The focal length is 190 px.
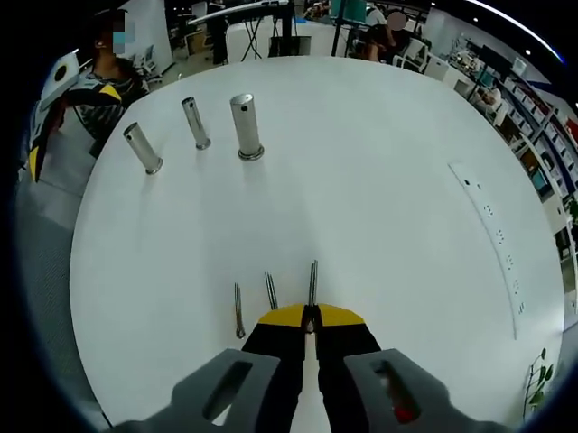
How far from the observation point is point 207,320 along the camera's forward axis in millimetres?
115

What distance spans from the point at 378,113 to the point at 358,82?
0.127 m

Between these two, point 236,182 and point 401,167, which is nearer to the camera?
point 236,182

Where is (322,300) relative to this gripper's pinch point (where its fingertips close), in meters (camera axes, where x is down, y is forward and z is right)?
(-0.004, 0.003, 0.011)

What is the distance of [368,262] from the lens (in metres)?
0.143

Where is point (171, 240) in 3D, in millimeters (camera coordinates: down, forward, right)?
(17, 139, -114)

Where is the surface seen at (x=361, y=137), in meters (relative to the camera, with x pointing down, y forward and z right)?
(-0.102, 0.211, 0.074)

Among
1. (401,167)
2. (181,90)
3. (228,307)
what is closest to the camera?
(228,307)

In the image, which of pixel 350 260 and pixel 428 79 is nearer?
pixel 350 260

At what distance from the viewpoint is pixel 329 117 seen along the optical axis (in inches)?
8.91

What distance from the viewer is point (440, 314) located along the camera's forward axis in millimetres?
122

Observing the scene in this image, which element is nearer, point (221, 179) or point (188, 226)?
point (188, 226)

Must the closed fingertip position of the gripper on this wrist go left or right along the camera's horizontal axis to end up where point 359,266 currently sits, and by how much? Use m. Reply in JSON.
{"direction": "right", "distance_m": 0.041}

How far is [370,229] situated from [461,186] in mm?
176

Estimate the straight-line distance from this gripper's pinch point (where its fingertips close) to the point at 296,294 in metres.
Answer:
0.012

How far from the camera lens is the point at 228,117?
0.219 meters

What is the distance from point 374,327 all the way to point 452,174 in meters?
0.229

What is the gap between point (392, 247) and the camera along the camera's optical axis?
14.9cm

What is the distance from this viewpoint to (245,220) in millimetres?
153

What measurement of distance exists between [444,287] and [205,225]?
0.732ft

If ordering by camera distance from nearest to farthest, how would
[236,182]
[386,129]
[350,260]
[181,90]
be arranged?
[350,260] < [236,182] < [386,129] < [181,90]

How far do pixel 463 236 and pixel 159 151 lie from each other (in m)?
0.390

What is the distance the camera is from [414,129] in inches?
9.43

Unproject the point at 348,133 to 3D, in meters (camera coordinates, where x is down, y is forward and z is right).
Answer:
(-0.106, 0.212, 0.057)

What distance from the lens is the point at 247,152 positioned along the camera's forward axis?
6.90 inches

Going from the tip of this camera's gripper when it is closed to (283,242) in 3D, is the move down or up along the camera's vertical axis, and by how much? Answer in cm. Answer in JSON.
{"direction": "up", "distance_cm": 4.5}

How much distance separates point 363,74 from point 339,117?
0.252m
